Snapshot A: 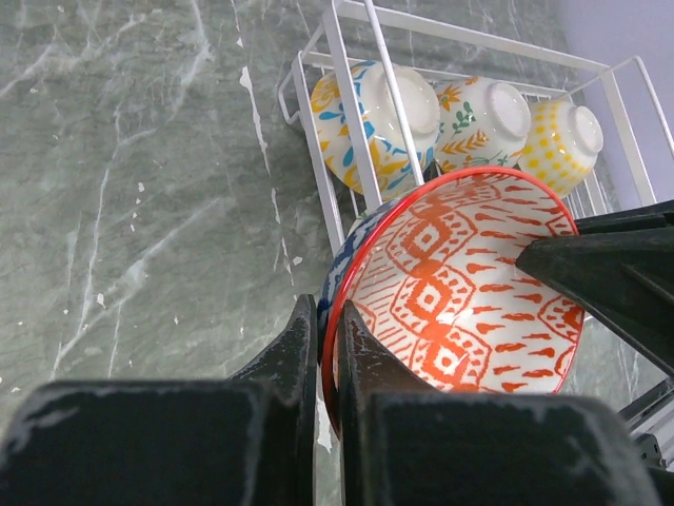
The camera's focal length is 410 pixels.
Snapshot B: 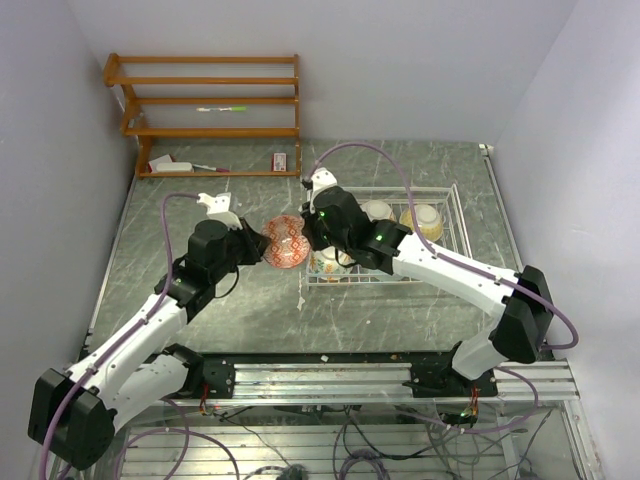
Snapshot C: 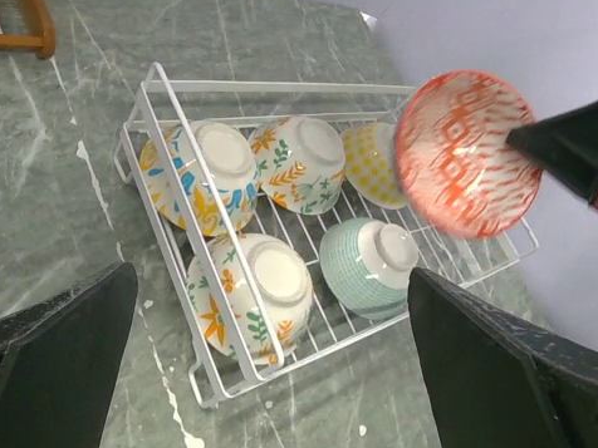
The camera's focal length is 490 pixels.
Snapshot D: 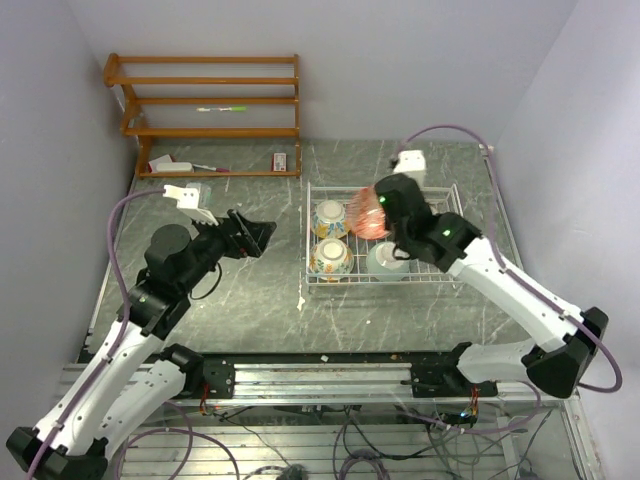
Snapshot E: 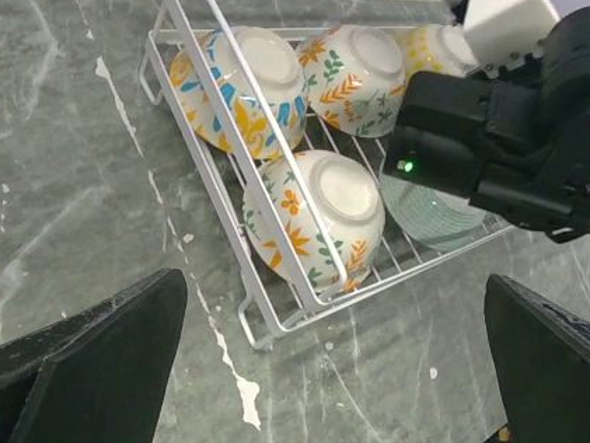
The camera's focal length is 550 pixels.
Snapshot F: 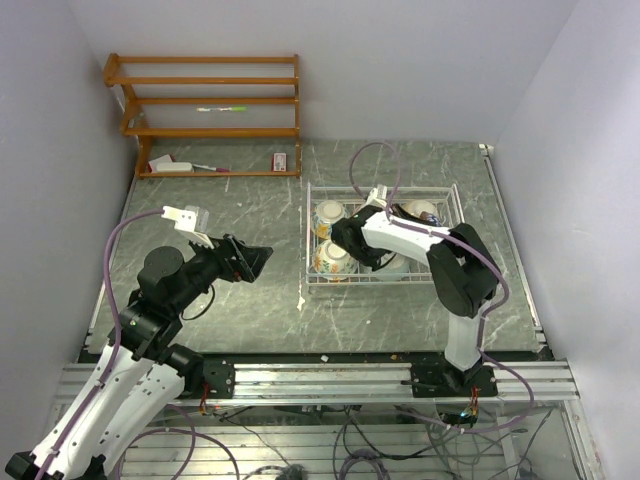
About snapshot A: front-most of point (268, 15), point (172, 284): point (172, 284)
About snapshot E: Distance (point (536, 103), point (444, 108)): 53 mm
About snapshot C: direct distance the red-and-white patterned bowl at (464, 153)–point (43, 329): 319 mm
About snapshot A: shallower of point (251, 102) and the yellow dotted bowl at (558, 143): point (251, 102)
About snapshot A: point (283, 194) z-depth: 347 mm
